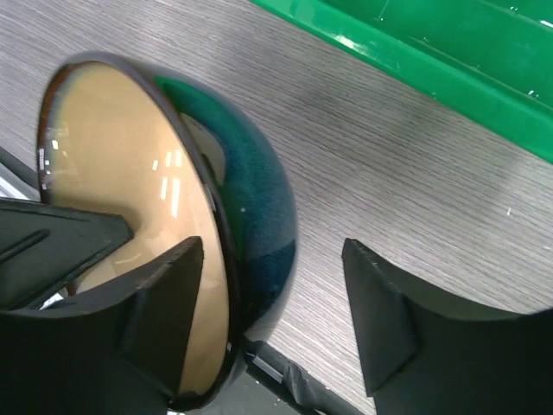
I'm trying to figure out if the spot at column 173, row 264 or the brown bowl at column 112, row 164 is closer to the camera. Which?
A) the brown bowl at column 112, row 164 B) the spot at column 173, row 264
B
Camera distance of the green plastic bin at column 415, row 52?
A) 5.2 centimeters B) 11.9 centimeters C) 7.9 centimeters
B
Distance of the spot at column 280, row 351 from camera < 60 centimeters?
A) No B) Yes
B
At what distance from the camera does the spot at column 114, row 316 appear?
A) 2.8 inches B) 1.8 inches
A
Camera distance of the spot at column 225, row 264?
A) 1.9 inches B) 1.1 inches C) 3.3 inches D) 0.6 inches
C
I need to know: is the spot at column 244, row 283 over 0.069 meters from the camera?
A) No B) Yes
B
